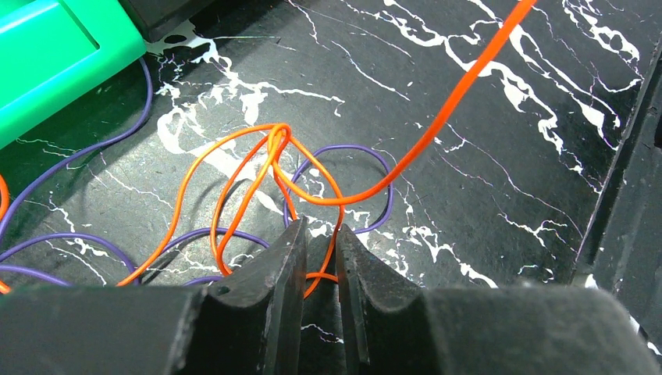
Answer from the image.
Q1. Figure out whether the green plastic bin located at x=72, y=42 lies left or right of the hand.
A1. Left.

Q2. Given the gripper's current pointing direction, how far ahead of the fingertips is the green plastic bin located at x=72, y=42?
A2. 1.2 inches.

